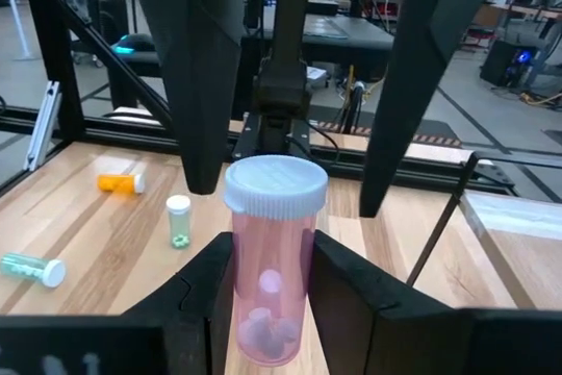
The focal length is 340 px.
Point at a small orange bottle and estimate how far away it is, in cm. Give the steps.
Location: (127, 183)
Edge pixels: (97, 183), (144, 183)
Span in the image = 144 − 97 = 47 px
True span ≈ 6.9 cm
Depth = focal length × true span / span in the image = 340 × 6.9 / 47 = 49.9 cm
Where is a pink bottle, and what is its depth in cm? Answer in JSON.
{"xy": [275, 182], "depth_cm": 8.3}
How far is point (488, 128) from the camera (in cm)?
302.3
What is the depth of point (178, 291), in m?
0.07
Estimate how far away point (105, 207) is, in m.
0.46
